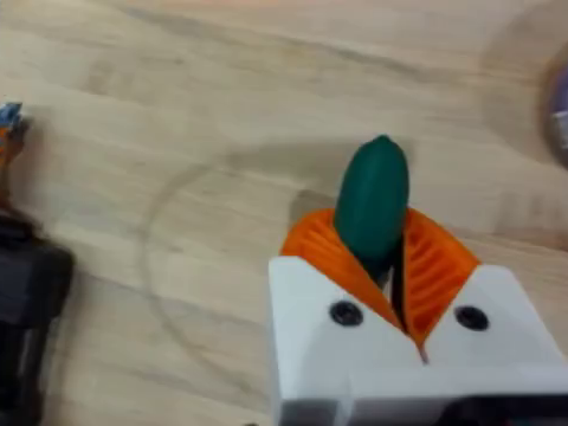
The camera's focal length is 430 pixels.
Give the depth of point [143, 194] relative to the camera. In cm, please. Approximately 45.6 centimeters
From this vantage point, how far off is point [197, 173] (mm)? Approximately 452 millimeters
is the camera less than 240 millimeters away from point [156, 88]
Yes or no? No
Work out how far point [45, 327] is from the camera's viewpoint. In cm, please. Approximately 43.2 centimeters
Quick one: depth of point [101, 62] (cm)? Approximately 46.8 centimeters
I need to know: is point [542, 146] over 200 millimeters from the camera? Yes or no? Yes
